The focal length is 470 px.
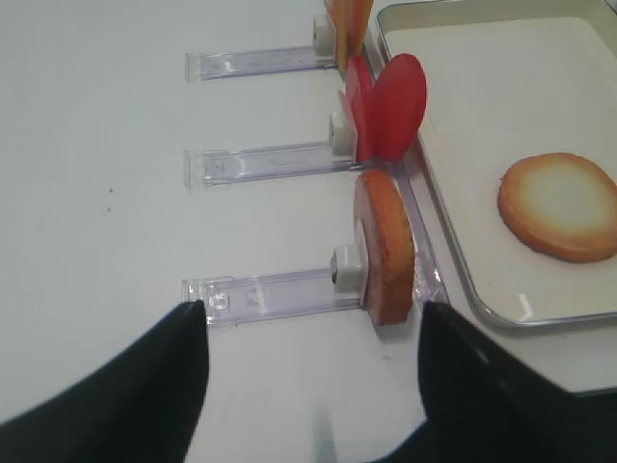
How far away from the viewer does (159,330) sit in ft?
0.325

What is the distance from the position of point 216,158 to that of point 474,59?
0.287 metres

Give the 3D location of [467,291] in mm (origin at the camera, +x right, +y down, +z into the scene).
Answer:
(114, 59, 344)

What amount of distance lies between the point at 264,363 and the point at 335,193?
0.495ft

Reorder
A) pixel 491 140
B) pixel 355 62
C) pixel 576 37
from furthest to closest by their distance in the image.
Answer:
1. pixel 576 37
2. pixel 491 140
3. pixel 355 62

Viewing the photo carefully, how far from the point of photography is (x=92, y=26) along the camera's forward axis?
53.0 cm

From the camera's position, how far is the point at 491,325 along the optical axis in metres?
0.329

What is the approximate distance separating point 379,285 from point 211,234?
15.6cm

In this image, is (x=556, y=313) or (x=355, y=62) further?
(x=355, y=62)

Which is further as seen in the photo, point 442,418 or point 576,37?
point 576,37

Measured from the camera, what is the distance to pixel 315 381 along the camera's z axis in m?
0.308

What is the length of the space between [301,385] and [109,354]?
130mm

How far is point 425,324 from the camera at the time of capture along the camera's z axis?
111mm

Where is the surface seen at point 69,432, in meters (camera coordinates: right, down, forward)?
(-0.033, 0.030, 0.065)

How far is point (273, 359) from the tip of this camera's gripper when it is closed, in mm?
209

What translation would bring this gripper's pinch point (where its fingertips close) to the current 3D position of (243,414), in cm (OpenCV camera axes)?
(-4.2, 10.0, 17.6)

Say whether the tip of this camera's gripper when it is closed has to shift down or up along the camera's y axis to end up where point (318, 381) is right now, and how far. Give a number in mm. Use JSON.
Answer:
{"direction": "down", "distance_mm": 84}

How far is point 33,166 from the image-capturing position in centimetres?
41.4

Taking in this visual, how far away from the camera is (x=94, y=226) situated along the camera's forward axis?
37.8 cm

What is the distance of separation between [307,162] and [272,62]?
141 millimetres

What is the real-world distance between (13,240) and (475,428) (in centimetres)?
38.7

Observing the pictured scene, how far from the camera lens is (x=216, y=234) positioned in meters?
0.373

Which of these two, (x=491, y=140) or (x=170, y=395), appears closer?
(x=170, y=395)

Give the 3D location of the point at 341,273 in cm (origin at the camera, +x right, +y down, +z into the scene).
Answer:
(2.1, 4.2, 31.1)

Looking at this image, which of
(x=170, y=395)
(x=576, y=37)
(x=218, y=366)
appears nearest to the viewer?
(x=170, y=395)

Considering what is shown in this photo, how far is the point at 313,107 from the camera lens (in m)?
0.456

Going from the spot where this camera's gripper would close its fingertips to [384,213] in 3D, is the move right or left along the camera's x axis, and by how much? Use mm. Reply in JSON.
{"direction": "right", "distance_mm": 41}
